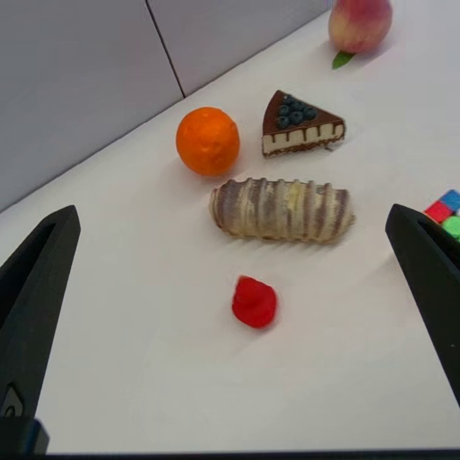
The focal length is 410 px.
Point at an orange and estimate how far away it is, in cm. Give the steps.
Pixel: (208, 142)
Endpoints: (207, 107), (207, 175)
Size in the image = 175 - 107 = 68 px
Physical size ~ 7.7 cm
Depth = focal length * physical size / size in the image = 410 * 7.7 / 68 = 46.4 cm
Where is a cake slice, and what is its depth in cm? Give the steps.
Pixel: (301, 126)
Endpoints: (263, 123), (344, 123)
Size in the image = 344 - 263 = 81 px
Physical size ~ 9.0 cm
Depth = focal length * physical size / size in the image = 410 * 9.0 / 81 = 45.6 cm
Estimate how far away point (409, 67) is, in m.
0.51
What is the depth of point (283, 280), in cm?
43.5
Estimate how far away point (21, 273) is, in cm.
9.4
